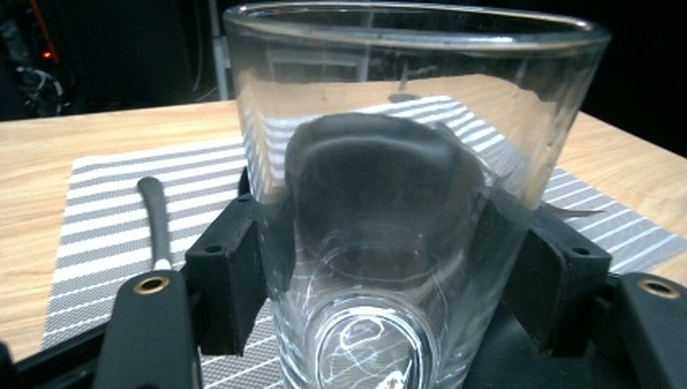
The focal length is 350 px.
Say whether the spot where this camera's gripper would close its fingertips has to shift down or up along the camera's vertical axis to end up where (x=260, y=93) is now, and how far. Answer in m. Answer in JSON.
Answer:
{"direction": "up", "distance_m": 0.018}

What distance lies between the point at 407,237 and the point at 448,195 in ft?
0.035

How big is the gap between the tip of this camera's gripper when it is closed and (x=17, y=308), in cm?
22.4

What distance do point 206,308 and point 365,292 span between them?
3.3 centimetres

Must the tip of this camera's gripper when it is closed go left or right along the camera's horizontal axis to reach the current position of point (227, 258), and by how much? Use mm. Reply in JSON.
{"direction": "left", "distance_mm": 33}

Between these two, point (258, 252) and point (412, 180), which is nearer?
point (412, 180)

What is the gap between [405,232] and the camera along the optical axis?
0.202 ft

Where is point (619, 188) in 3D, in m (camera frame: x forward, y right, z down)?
(0.350, 0.276, -0.007)

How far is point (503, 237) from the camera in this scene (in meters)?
0.066

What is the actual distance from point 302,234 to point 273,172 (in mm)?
13

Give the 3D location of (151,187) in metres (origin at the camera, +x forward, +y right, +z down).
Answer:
(0.287, -0.158, -0.007)

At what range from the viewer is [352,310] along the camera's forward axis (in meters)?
0.072

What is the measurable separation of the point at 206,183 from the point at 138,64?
4.817 ft

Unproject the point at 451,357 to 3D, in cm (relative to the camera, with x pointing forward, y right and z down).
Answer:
(7.9, 2.4, 3.7)

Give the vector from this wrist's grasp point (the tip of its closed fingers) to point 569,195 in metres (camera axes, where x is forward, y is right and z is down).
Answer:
(0.222, 0.205, -0.002)

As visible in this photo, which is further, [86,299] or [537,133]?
[86,299]

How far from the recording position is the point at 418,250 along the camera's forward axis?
2.51 inches

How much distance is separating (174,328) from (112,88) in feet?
6.203

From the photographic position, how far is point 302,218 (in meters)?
0.065

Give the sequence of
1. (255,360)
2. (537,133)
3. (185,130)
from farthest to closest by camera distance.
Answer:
(185,130)
(255,360)
(537,133)

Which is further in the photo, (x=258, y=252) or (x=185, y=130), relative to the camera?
(x=185, y=130)

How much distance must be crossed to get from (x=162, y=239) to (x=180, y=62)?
137.7 cm

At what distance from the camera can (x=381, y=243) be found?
0.208 ft

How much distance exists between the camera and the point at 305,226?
65 millimetres

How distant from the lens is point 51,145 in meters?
0.335

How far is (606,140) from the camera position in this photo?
440 mm

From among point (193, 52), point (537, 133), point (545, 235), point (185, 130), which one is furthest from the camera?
point (193, 52)
